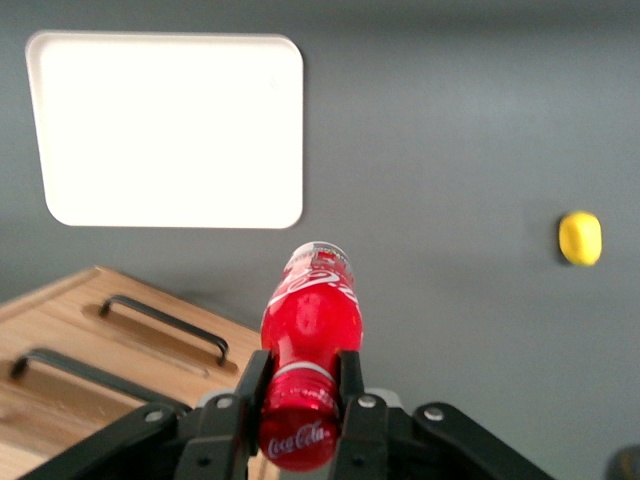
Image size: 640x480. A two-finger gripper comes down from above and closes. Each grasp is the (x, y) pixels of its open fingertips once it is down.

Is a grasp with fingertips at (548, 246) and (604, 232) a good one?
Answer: Yes

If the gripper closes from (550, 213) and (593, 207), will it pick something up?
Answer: No

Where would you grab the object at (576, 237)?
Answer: [[552, 255], [601, 219]]

